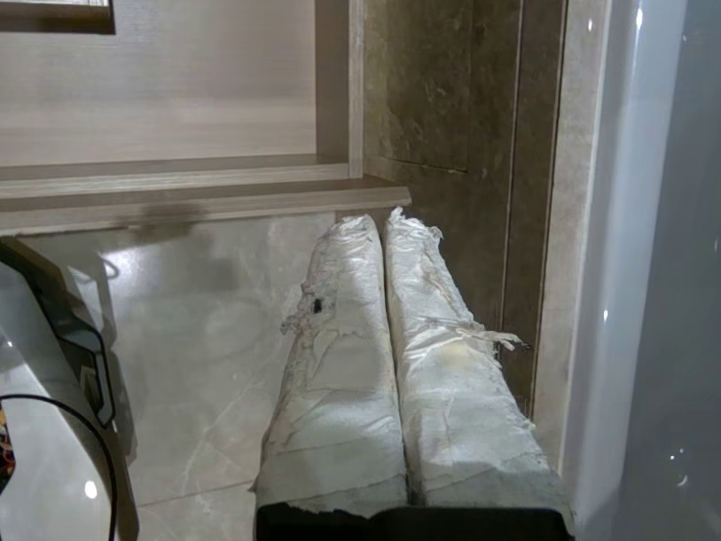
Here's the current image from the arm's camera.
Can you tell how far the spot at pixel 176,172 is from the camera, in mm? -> Depth: 568 mm.
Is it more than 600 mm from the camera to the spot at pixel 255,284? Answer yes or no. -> Yes.
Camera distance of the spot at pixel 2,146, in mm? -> Roughly 528 mm from the viewpoint.
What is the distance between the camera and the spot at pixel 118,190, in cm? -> The depth is 54.0 cm.
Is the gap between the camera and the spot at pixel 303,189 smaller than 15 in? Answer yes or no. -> No.
